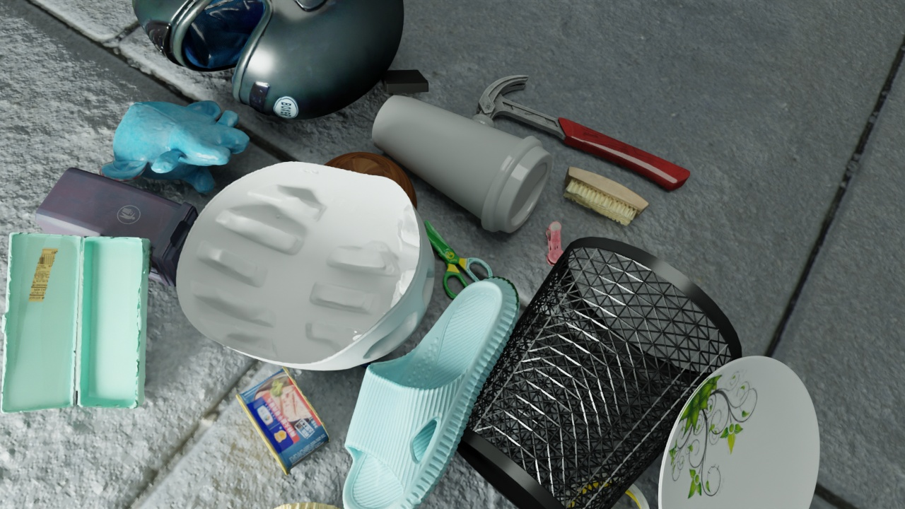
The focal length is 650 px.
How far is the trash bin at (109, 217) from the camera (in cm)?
77.0
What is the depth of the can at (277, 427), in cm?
69.8
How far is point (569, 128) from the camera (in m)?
0.919
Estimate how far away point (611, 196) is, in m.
0.861
